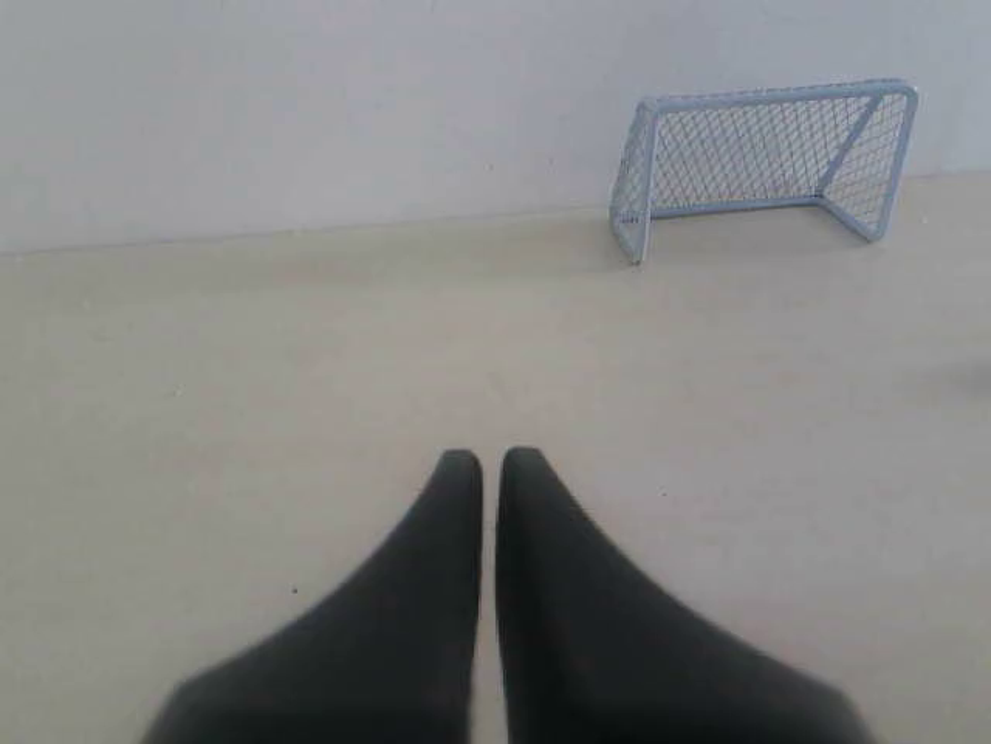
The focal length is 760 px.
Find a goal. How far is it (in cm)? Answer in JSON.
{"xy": [767, 148], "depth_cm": 66.3}
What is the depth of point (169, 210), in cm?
67.8
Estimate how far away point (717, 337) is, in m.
0.508
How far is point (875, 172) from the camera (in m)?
0.635
